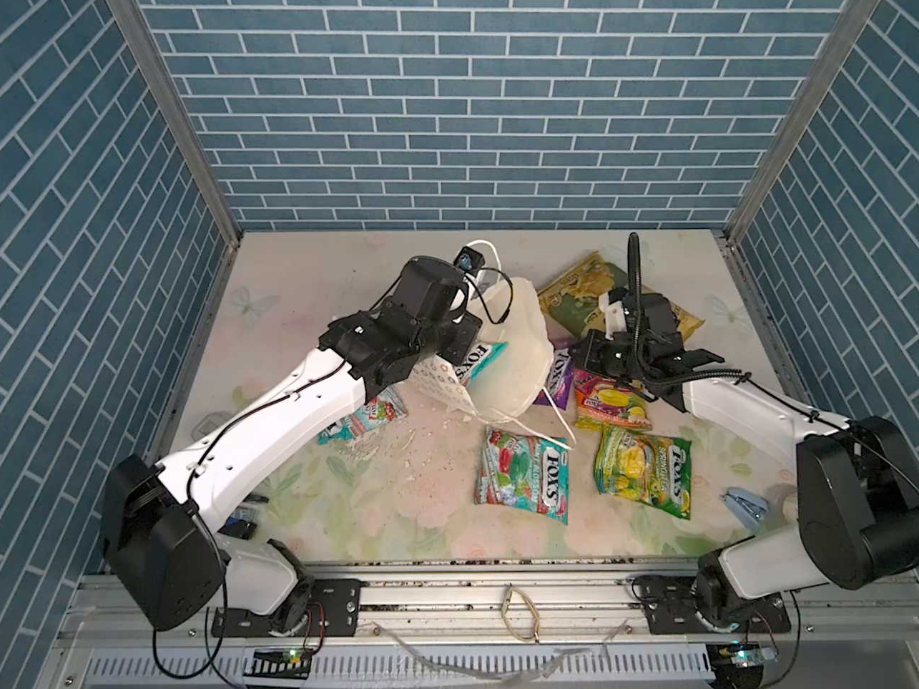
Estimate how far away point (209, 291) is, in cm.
118.2
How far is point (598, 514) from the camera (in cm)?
83.9
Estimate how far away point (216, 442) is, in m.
0.446
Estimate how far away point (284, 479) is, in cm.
87.4
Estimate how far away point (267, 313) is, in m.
1.095
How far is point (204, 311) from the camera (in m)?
1.157
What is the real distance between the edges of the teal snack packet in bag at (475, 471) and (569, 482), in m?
0.154
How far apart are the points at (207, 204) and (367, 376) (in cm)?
85.5
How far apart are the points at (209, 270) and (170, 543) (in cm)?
89.8
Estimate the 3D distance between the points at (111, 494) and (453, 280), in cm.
35.8
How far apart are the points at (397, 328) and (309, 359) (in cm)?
10.3
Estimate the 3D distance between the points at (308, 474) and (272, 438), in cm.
47.1
